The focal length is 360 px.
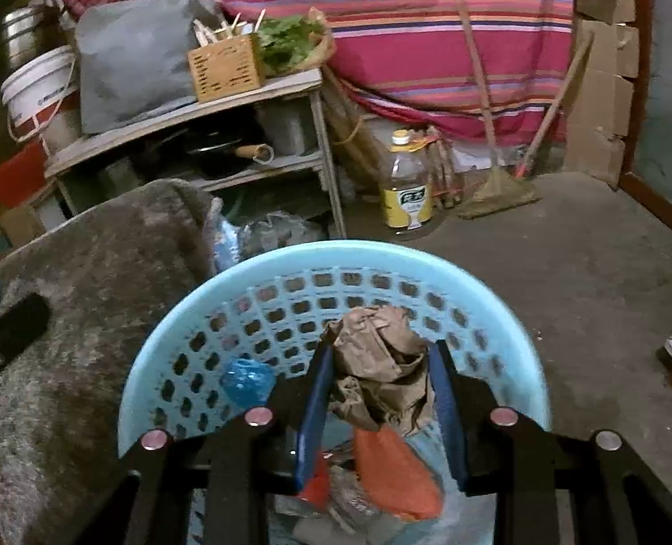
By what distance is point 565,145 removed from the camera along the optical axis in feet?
3.98

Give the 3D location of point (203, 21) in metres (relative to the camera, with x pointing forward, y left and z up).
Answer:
(0.674, 0.350, 0.607)

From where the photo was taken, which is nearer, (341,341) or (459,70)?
(341,341)

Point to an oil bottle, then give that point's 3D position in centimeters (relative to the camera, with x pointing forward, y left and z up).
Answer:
[410,189], at (100.4, -21.3, 24.3)

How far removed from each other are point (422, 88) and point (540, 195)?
0.61 metres

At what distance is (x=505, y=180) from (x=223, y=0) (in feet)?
3.71

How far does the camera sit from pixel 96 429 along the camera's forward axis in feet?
0.58

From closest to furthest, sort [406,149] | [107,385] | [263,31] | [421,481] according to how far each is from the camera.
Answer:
1. [107,385]
2. [421,481]
3. [263,31]
4. [406,149]

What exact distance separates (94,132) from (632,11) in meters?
1.88

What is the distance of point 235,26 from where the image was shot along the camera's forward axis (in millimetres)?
648

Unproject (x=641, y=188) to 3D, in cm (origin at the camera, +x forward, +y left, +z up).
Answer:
(99.2, -119.3, 32.4)

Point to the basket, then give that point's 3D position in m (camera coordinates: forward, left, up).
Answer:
[331,262], at (0.281, 0.004, 0.008)

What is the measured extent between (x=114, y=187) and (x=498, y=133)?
4.302 ft

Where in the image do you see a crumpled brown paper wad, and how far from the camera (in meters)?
(378, 362), 0.111 meters

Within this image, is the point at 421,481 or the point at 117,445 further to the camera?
the point at 421,481

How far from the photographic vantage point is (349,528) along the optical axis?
0.903 ft

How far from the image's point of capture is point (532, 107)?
1.12m

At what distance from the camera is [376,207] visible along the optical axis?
1.19 m

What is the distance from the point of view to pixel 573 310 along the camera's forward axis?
77.6cm

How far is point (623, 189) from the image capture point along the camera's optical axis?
43.06 inches
